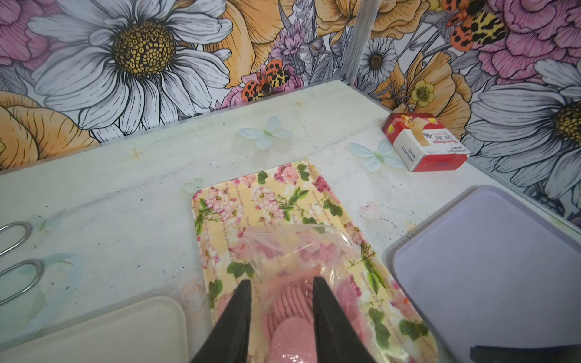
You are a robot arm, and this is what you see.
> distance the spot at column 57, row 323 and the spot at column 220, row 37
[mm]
478
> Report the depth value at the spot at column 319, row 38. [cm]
57.3
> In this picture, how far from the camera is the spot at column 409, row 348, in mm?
225
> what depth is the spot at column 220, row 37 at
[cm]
42.5
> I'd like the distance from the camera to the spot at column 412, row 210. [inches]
13.8
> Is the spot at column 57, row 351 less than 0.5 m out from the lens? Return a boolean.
true
